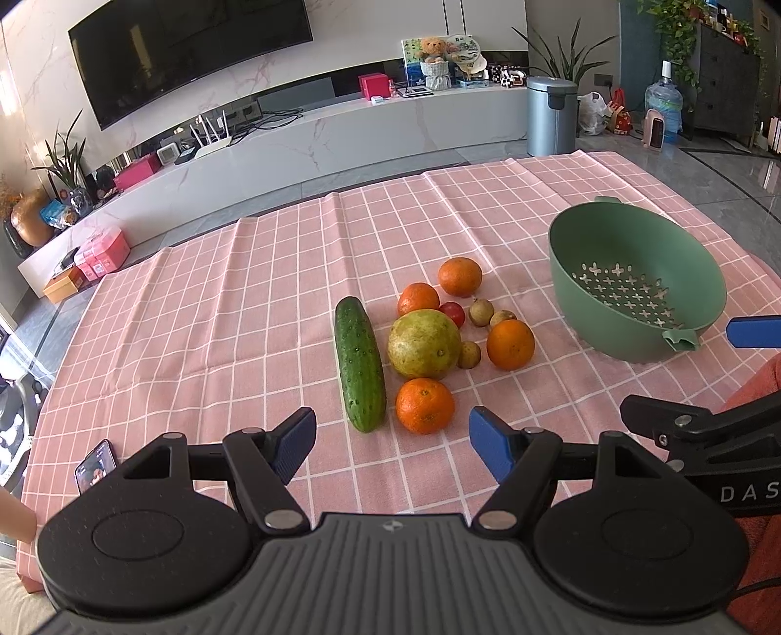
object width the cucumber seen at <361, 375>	0.037 m
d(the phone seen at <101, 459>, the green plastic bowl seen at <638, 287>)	0.650 m
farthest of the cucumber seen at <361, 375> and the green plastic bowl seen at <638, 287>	the green plastic bowl
